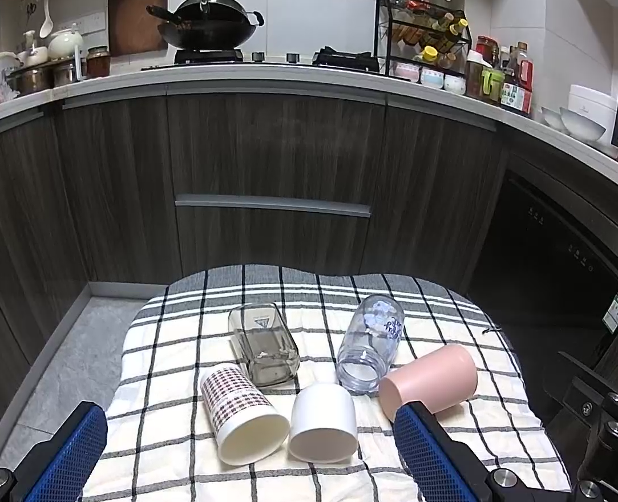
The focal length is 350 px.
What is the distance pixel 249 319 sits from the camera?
47.1 cm

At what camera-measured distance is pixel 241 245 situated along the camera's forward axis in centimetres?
110.4

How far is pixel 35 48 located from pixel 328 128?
51.34 inches

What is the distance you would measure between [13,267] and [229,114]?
0.725m

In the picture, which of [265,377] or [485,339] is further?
[485,339]

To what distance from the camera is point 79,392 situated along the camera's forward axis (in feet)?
2.683

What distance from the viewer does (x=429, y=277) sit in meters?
1.186

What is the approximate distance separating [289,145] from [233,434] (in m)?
0.820

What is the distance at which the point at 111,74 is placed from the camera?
1240mm

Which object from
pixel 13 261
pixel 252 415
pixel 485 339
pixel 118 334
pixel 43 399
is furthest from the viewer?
pixel 118 334

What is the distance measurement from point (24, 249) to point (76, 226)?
0.289 meters

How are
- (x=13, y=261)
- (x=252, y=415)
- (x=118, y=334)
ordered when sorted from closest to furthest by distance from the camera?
(x=252, y=415), (x=13, y=261), (x=118, y=334)

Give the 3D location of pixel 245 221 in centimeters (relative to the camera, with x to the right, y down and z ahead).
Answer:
(-19.1, -9.1, 106.1)

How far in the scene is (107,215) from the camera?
1016 mm

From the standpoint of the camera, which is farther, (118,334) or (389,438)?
(118,334)

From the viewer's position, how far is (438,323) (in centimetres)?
53.7

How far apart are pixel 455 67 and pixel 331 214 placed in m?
0.817

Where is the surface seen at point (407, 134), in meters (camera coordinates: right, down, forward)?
(0.285, -0.335, 0.941)

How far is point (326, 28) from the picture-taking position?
49.57 inches

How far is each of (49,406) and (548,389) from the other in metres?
1.372

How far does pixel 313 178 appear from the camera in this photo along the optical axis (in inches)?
39.63

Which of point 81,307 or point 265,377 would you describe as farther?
point 81,307

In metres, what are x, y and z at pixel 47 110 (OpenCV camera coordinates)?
(-0.746, -0.463, 0.780)
